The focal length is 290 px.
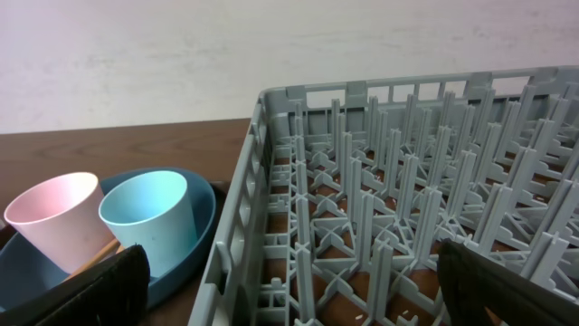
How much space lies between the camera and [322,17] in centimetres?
51.0

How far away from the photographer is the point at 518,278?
2.69 inches

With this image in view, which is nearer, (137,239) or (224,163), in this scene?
(137,239)

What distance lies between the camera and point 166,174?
28.7 centimetres

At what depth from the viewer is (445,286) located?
0.300 feet

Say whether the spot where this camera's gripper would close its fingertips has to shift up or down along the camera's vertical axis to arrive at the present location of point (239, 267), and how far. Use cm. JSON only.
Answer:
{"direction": "down", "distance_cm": 4.2}

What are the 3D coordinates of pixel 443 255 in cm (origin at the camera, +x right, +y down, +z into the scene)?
(5.0, 3.0, 9.3)

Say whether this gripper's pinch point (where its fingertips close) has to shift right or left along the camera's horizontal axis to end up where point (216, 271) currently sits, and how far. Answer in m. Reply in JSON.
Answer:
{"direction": "left", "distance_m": 0.044}

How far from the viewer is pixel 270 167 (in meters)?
0.40

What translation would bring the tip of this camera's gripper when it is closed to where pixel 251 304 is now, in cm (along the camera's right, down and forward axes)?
(-2.7, 7.8, 13.7)

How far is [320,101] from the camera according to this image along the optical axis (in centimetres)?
48.8

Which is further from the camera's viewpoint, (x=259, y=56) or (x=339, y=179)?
(x=259, y=56)

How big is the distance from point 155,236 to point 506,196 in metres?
0.29

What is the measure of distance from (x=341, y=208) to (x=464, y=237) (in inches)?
5.00

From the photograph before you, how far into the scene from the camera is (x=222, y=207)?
0.36 metres

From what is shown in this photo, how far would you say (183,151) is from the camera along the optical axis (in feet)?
1.70

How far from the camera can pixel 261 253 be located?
0.921ft

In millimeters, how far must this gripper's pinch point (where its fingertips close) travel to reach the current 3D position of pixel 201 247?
195

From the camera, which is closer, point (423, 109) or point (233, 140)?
point (423, 109)

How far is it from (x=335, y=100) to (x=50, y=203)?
369 mm

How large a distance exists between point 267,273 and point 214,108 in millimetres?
416

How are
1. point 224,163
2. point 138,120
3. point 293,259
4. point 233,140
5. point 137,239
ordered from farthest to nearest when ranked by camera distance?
1. point 138,120
2. point 233,140
3. point 224,163
4. point 293,259
5. point 137,239

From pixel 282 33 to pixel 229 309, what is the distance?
0.47 m

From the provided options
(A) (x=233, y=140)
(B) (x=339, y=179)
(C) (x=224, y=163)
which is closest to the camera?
(B) (x=339, y=179)

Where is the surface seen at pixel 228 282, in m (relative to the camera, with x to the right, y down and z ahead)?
(-0.038, 0.078, 0.190)

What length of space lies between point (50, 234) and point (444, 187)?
40.6cm

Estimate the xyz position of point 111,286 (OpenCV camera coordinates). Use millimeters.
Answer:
(-46, 33, 76)
